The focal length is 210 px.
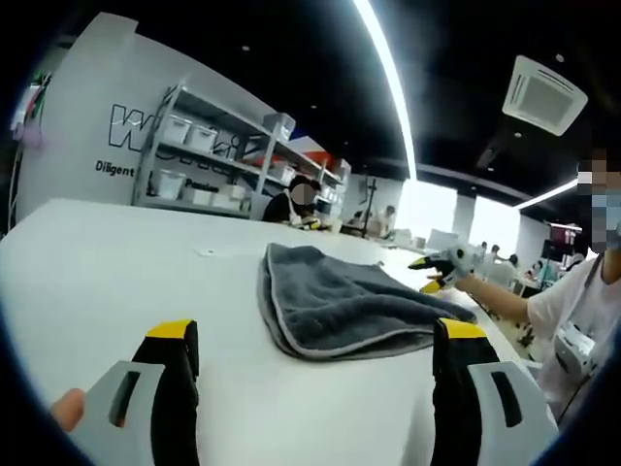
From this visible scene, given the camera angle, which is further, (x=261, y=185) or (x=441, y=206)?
(x=441, y=206)

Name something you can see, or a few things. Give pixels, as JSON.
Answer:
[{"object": "grey towel", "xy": [335, 301]}]

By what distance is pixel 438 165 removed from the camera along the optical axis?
452.7 centimetres

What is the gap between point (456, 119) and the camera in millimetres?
2403

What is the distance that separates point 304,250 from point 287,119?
115.97 inches

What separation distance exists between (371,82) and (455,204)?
4444mm

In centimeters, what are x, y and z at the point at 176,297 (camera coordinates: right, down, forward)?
(-15.4, 7.1, 18.3)

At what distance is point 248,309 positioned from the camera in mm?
219

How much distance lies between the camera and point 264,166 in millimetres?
2545

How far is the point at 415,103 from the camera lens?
8.126 ft

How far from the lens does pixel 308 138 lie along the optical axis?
4.428 metres

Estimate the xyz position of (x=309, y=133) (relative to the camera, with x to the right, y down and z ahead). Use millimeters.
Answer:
(-125, -2321, 4403)

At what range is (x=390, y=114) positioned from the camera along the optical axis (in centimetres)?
293.8

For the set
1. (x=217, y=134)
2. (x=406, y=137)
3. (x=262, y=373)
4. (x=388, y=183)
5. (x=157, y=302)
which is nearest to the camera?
(x=262, y=373)

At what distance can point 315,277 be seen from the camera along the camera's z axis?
0.343 metres

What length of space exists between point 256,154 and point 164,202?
1.818 meters

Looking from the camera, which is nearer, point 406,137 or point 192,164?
point 192,164

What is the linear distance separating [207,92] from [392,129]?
10.914ft
